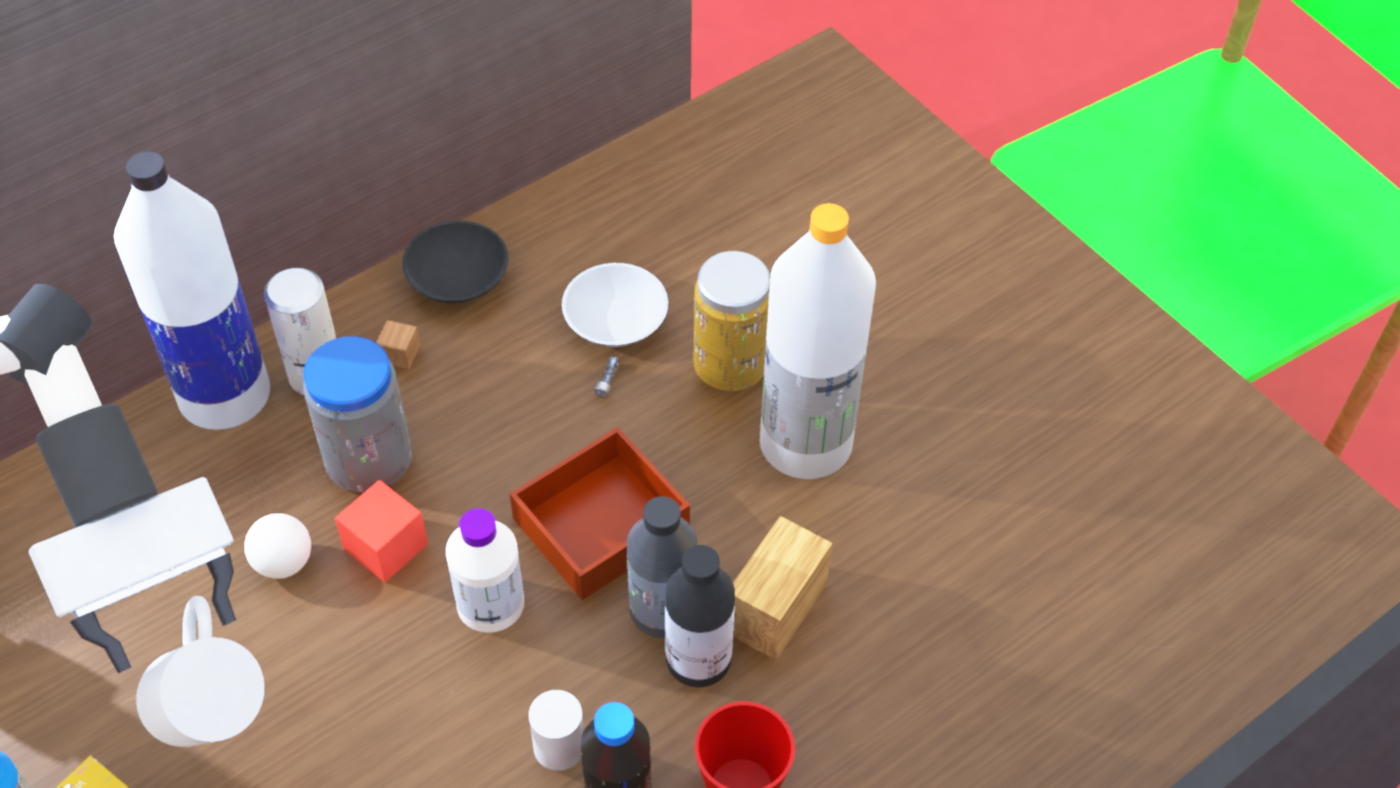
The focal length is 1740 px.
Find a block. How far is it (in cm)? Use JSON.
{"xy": [779, 586], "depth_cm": 147.3}
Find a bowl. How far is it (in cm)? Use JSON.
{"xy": [455, 261], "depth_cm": 177.1}
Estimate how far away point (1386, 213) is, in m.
2.149
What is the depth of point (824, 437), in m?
1.571
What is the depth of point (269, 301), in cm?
157.1
